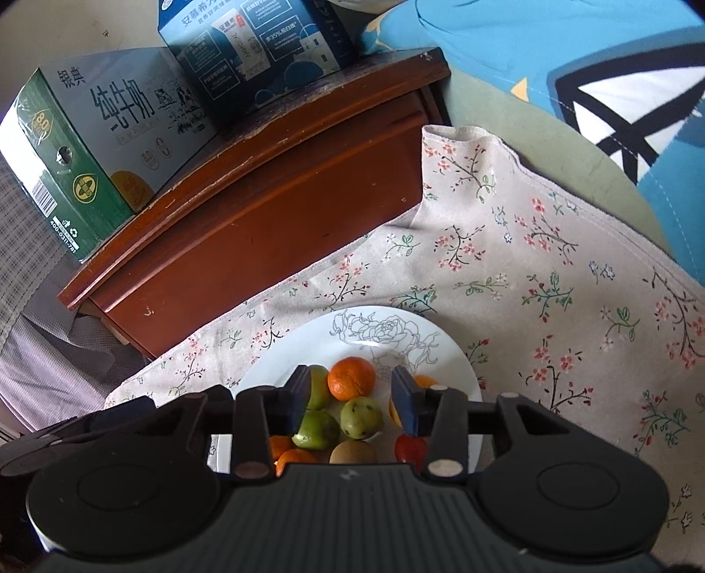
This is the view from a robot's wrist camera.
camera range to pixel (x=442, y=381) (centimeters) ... 20.2
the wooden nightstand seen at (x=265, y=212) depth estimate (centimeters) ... 29.9
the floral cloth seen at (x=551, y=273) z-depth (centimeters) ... 21.1
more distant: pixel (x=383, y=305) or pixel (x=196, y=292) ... pixel (x=196, y=292)
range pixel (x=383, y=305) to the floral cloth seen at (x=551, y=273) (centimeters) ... 14.1
